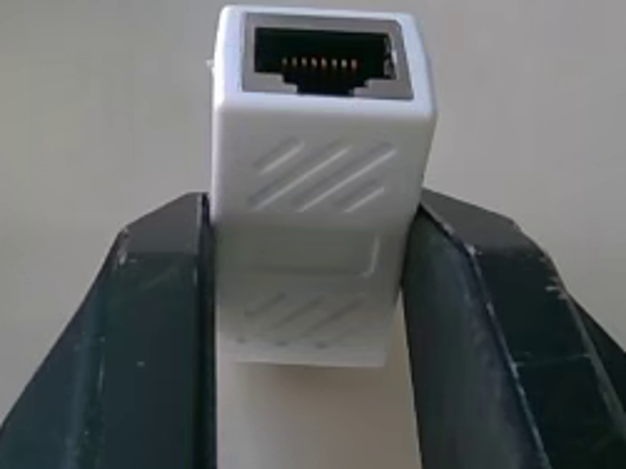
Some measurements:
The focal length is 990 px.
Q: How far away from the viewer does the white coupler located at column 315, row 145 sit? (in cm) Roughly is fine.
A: Roughly 9 cm.
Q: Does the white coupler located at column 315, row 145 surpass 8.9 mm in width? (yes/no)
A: Yes.
